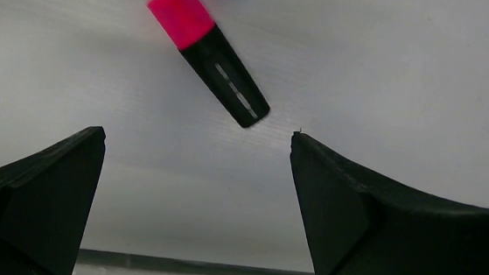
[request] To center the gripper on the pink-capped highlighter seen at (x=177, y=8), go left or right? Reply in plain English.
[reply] The pink-capped highlighter? left.
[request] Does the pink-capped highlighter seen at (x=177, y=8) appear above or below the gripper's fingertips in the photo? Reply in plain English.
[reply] The pink-capped highlighter seen at (x=177, y=8) appears above the gripper's fingertips in the photo.
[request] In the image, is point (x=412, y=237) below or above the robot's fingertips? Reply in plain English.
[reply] Point (x=412, y=237) appears below the robot's fingertips in the image.
